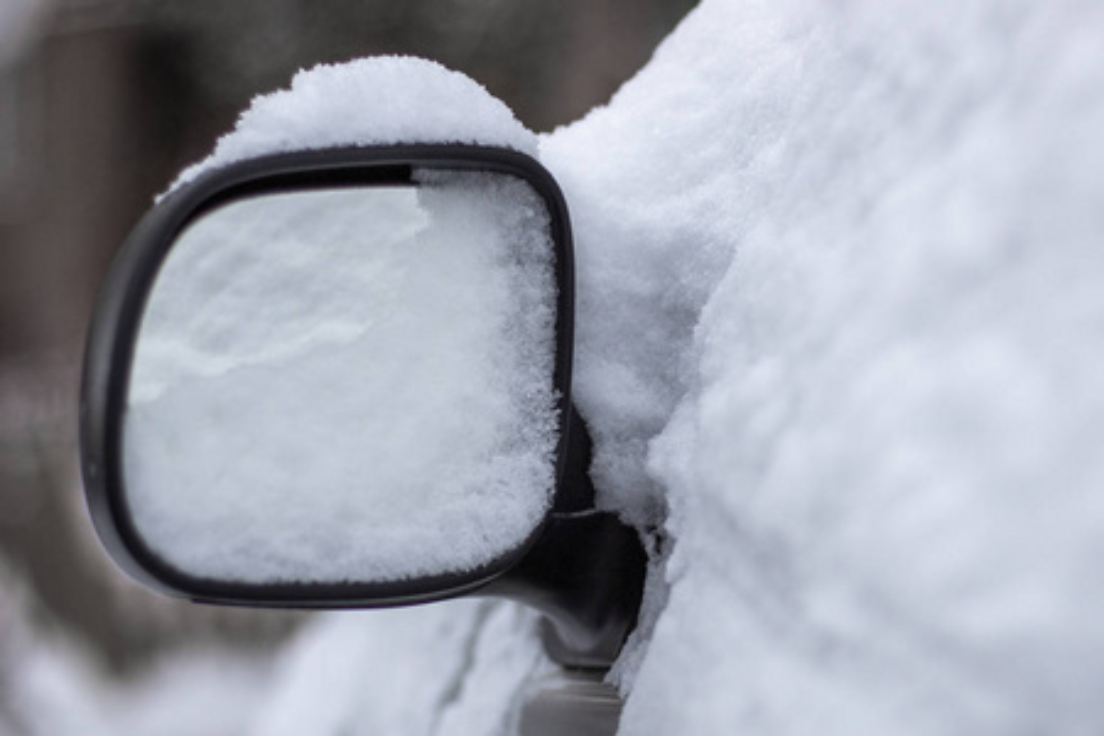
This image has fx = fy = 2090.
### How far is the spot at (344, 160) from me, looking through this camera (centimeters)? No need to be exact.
81

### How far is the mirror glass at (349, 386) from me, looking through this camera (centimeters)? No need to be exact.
82

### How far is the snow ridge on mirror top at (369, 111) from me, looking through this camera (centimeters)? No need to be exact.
82

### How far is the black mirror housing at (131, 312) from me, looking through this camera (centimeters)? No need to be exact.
76

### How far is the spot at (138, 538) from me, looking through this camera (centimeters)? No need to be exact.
76

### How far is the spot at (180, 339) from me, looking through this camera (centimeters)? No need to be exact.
79

